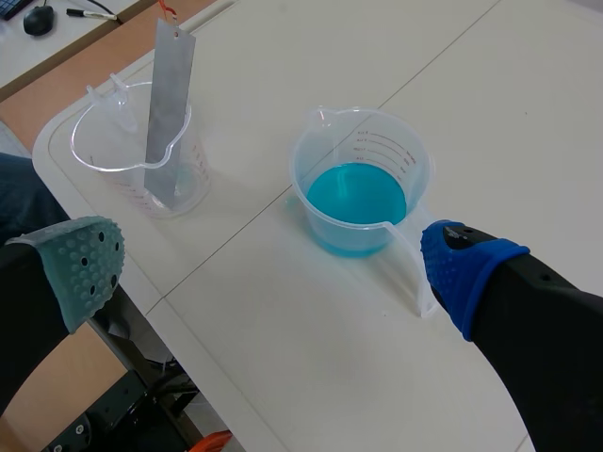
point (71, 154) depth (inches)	15.1
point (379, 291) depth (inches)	11.3
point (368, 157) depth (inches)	11.5
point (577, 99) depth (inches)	13.7
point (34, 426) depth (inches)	18.4
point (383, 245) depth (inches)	11.4
